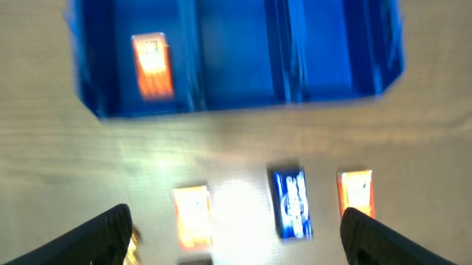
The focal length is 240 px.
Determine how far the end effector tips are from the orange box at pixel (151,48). 19.8 centimetres away.
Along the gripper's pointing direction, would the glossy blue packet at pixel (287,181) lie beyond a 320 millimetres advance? No
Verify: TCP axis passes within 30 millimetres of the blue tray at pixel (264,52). No
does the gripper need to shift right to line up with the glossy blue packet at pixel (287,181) Yes
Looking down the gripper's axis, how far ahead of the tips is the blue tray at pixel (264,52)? 23.0 centimetres in the pointing direction.
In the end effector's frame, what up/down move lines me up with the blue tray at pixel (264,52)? For the arm to point straight at the blue tray at pixel (264,52), its up/down shift in the gripper's own frame is 3.3 centimetres up.
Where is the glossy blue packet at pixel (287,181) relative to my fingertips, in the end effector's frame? Shift 5.4 centimetres to the right, 9.2 centimetres down and 14.7 centimetres forward.
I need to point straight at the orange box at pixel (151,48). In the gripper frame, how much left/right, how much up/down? The alignment correction needed for the orange box at pixel (151,48) in gripper coordinates is 9.0 centimetres to the left and 4.4 centimetres up.
